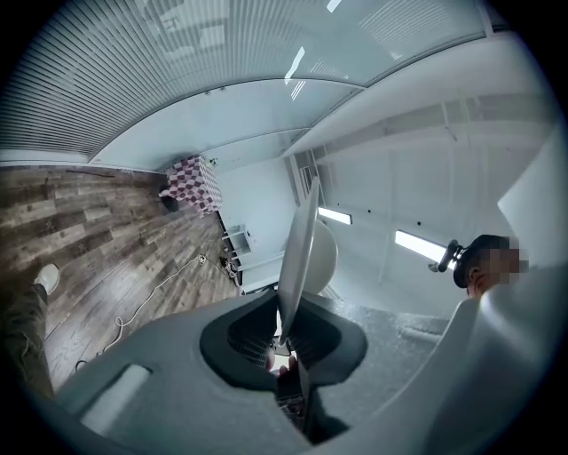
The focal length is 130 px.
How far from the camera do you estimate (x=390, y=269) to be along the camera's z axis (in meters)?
2.197

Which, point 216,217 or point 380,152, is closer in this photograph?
point 380,152

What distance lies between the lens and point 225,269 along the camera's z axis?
305.3 centimetres

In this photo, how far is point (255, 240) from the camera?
402.0cm

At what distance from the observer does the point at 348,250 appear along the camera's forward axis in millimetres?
3389

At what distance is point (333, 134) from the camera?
219.8 centimetres

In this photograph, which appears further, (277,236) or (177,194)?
(277,236)

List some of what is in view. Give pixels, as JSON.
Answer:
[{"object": "plate", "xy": [300, 237]}]

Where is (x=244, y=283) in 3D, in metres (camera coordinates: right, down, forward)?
(-1.135, 1.718, 3.753)

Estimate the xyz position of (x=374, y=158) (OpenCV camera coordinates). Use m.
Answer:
(1.622, -1.207, 1.939)

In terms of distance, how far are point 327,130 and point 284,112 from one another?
1.193 m

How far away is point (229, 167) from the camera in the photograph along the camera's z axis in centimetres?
294.6

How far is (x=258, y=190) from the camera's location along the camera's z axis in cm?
385.9

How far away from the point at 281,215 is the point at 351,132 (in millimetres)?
2964

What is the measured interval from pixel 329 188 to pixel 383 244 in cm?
197.2

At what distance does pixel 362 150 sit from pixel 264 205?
9.711ft

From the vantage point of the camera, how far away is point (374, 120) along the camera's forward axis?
1.529 metres

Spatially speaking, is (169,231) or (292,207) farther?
(292,207)
